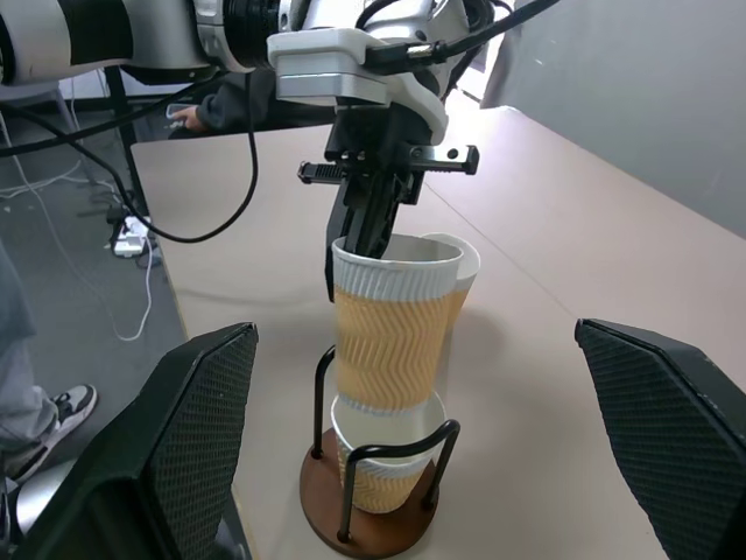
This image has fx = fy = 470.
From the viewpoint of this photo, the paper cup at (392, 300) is 22.5 cm away.
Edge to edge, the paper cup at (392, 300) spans 5.8 cm.
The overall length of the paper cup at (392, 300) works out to 10.3 cm.
